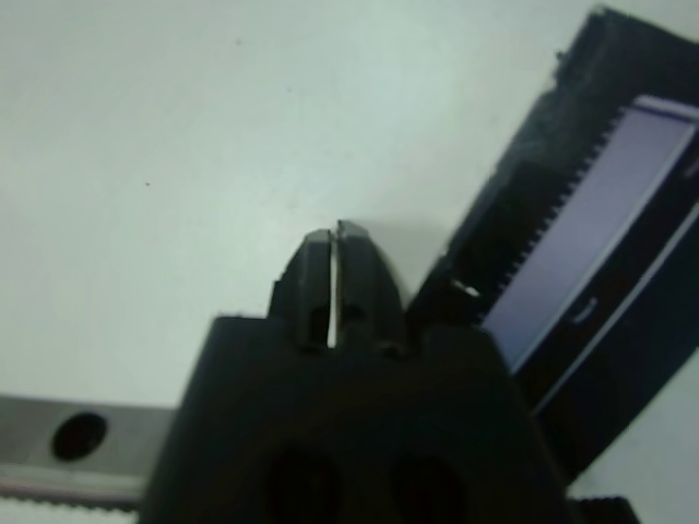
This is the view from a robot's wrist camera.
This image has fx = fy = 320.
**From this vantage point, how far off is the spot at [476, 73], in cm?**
Close to 10.3 centimeters.

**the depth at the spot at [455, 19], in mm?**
I'd estimate 103 millimeters.

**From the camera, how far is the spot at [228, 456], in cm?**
Maybe 4.0 centimeters.

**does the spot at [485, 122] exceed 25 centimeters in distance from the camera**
Nope.

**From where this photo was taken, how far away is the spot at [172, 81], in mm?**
Looks like 147 millimeters.

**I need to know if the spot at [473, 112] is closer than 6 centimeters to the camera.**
Nope.

